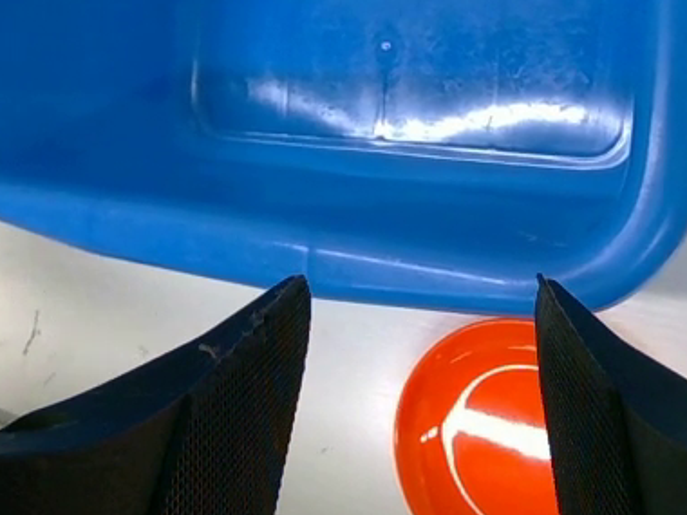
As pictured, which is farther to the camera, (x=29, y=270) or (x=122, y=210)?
(x=29, y=270)

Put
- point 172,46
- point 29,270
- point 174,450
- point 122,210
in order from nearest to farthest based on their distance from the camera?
point 174,450 → point 122,210 → point 172,46 → point 29,270

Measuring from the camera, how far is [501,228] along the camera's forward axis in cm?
26.7

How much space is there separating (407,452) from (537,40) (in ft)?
0.768

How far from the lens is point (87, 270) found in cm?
56.1

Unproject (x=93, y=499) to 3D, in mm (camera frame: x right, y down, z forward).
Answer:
(-21, 21, 66)

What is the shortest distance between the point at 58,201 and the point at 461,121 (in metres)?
0.200

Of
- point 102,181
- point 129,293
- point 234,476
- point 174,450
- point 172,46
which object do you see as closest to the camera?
point 174,450

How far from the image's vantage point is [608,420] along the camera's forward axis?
81 mm

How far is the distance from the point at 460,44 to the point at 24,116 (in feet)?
0.786

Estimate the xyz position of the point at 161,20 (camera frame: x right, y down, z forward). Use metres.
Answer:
(-0.114, -0.150, 0.458)

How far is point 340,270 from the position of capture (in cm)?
25.5

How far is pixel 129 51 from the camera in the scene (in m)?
0.446

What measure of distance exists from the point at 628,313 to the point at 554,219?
8.3 centimetres

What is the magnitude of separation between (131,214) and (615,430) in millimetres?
267

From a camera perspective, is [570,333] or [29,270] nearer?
[570,333]

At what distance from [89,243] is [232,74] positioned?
175 millimetres

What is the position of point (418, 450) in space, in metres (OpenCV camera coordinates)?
(0.043, 0.107, 0.400)

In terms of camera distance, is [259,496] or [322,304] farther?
[322,304]

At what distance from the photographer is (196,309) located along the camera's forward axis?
1.652 feet

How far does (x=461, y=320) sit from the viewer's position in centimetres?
39.1

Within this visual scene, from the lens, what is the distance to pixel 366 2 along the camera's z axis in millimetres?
402

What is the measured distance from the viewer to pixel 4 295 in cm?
62.2
